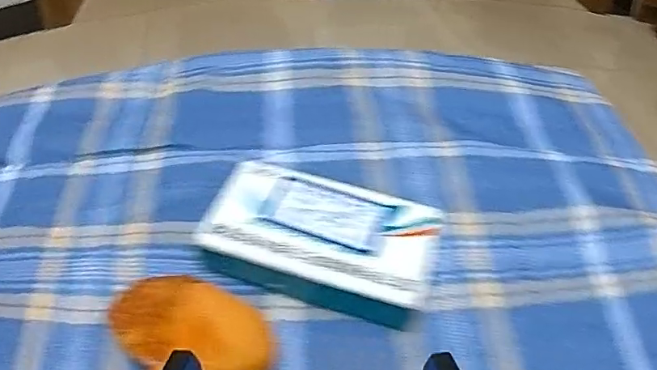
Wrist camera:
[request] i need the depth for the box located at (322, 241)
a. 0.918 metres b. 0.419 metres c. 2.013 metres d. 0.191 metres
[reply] d.
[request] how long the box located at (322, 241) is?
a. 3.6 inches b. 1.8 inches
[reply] a.
